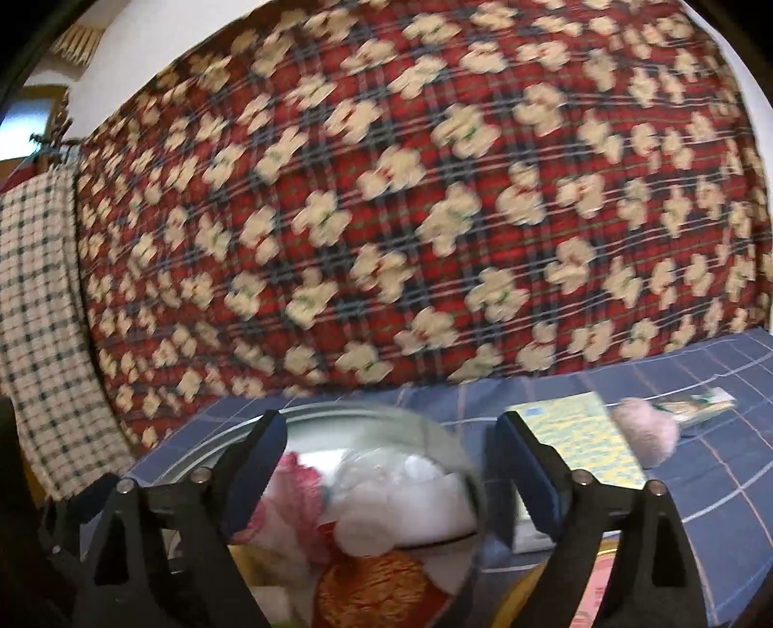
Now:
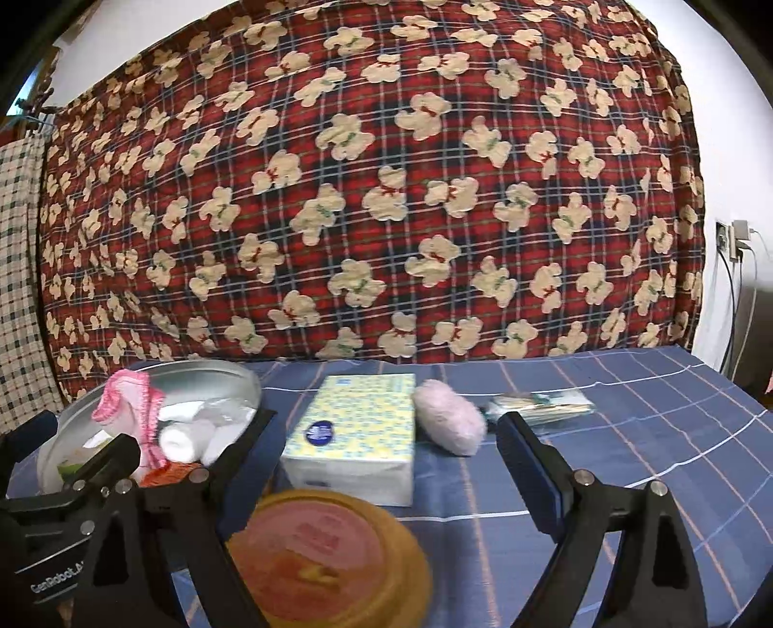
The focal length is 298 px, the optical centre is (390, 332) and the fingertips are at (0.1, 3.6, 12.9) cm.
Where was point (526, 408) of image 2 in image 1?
[692, 411]
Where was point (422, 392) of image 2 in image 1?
[628, 413]
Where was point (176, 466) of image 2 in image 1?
[373, 563]
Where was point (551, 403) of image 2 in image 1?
[709, 402]
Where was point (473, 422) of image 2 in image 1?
[674, 435]
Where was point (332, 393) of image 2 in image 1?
[533, 428]
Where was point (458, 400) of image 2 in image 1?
[662, 415]
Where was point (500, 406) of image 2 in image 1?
[673, 413]
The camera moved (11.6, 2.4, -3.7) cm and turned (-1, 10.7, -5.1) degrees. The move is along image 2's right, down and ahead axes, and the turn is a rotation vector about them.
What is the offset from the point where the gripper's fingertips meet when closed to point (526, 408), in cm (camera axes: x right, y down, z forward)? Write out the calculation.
Match in image 1: (692, 411)
Lens distortion: too large to triangulate
Depth by eye ≈ 25.2 cm
Right of the camera ≈ 12.8 cm
Down from the camera ≈ 7.1 cm
From the fingertips = (right, down, depth) - fingertips = (12.8, 7.1, 25.2) - (0.1, 3.6, 12.9) = (12.7, 3.5, 12.3) cm
If I closed now, would that point be between the fingertips? no
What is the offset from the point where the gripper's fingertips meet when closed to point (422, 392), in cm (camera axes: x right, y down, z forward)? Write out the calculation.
Match in image 1: (628, 413)
Lens distortion: too large to triangulate
Depth by eye ≈ 23.9 cm
Right of the camera = (x - centre x) · depth / focal length = (422 - 390) · 23.9 / 298 = 2.6 cm
Down from the camera = (y - centre y) · depth / focal length = (392 - 332) · 23.9 / 298 = 4.8 cm
From the fingertips = (right, down, depth) - fingertips = (2.6, 4.8, 23.9) - (0.1, 3.6, 12.9) = (2.5, 1.2, 11.0) cm
If I closed now, would that point be between the fingertips? no
